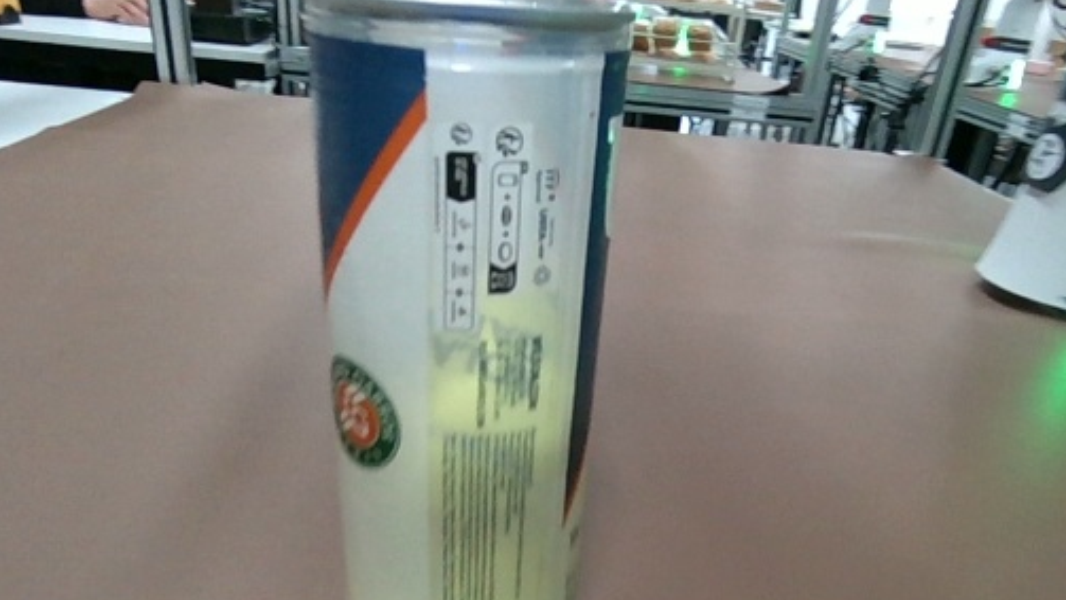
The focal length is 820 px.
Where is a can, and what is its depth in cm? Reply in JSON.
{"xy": [467, 102], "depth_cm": 15.7}
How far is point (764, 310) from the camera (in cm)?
61.4
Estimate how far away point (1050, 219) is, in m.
0.647
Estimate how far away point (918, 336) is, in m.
0.599
